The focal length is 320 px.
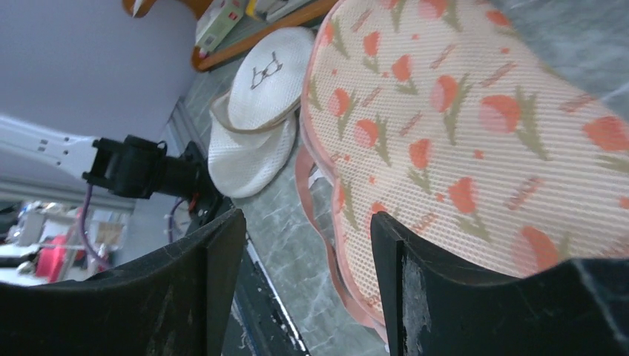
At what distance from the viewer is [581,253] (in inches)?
5.88

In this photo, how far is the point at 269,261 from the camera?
366 millimetres

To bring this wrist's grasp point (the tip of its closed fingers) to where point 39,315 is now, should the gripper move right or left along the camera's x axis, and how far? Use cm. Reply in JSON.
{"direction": "left", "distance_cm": 3.3}

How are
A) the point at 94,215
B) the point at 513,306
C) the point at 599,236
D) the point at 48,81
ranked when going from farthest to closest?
the point at 94,215 → the point at 48,81 → the point at 599,236 → the point at 513,306

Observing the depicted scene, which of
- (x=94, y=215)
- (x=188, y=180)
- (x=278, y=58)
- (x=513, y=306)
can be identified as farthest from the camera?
(x=94, y=215)

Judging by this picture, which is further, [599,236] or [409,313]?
[599,236]

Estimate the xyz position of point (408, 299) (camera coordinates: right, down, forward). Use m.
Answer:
(0.023, 0.032, 0.083)

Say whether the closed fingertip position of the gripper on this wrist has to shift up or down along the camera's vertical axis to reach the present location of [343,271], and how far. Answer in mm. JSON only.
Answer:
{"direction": "down", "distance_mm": 53}

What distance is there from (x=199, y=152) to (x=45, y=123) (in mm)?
361

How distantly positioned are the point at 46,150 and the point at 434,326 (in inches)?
21.16

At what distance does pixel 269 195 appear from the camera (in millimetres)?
397

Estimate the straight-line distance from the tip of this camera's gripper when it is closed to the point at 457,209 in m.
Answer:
0.102

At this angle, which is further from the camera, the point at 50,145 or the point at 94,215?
the point at 94,215

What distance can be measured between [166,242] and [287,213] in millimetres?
335

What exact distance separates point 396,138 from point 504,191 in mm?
88

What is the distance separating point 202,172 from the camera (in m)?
0.526

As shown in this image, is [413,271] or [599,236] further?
[599,236]

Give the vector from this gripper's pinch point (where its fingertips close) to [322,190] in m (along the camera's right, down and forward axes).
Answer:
(0.008, -0.005, 0.183)

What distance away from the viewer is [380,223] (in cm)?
12.1

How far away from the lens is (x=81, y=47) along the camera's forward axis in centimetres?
60.9

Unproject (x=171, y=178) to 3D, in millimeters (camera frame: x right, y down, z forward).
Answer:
(-229, 3, 493)

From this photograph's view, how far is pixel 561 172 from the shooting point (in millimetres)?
161

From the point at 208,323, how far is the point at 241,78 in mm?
409

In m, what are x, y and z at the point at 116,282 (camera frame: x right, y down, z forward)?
(-0.039, 0.020, 0.061)

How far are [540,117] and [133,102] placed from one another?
76.8 cm

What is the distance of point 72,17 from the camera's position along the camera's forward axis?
0.579m

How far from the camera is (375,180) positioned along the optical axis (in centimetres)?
24.8
